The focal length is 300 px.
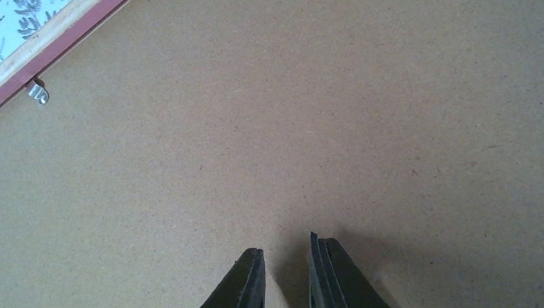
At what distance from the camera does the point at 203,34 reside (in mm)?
148

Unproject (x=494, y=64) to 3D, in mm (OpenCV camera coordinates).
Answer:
(76, -31, 100)

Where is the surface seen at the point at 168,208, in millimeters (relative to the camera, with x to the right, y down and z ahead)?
(-46, 24, 134)

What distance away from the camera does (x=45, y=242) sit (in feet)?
0.511

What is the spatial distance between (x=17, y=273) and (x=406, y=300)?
188mm

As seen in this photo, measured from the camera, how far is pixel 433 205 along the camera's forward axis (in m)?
0.098

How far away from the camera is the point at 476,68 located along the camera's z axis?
10.2cm

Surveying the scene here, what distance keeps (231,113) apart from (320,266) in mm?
76

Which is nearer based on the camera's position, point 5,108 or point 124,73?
point 124,73

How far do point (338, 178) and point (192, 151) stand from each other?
0.066 m

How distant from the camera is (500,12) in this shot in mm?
103

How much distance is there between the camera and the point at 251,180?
0.123m

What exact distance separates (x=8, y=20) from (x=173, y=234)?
20.7 cm

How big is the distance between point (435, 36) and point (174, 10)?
0.126 m

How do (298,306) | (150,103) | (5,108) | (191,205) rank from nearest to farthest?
1. (298,306)
2. (191,205)
3. (150,103)
4. (5,108)

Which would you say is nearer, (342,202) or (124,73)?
(342,202)

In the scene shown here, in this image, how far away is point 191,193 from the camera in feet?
0.431

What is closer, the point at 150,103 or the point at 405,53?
the point at 405,53

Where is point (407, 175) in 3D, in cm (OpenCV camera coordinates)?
(4.7, 0.7, 10.2)

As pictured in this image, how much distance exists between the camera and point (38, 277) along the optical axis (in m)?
0.152

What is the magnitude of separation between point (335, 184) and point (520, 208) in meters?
0.057

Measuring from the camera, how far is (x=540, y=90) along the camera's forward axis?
9.3 cm

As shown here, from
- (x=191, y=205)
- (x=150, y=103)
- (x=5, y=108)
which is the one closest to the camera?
(x=191, y=205)
